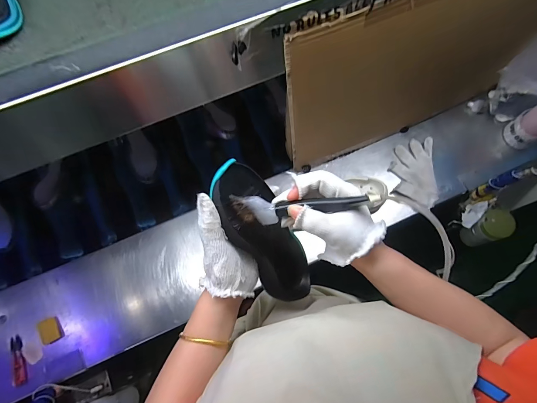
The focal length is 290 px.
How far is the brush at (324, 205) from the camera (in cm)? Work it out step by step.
Edges: (231, 204), (383, 203)
Real size across the view ≈ 16.8 cm
Size in the image = √((383 − 231)² + (204 − 203)²) = 152 px
Distance = focal length × real size / size in the image = 290 × 16.8 / 152 = 32.1 cm
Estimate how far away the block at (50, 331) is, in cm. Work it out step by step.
Edges: (45, 318), (54, 342)
Real size across the view ≈ 5.7 cm
Size in the image = √((54 − 45)² + (342 − 318)²) = 26 px
Distance = focal length × real size / size in the image = 290 × 5.7 / 26 = 63.6 cm
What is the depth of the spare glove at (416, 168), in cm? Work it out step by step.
Edges: (413, 139), (420, 205)
Real size across the view ≈ 16.6 cm
Size in the image = √((420 − 413)² + (205 − 139)²) = 66 px
Distance = focal length × real size / size in the image = 290 × 16.6 / 66 = 72.9 cm
